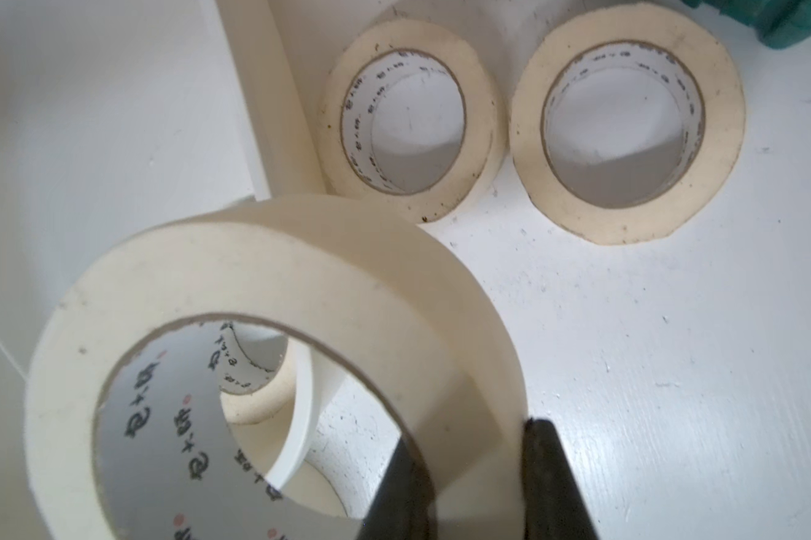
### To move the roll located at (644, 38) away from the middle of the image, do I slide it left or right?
right

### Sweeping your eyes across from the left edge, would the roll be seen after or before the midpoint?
after

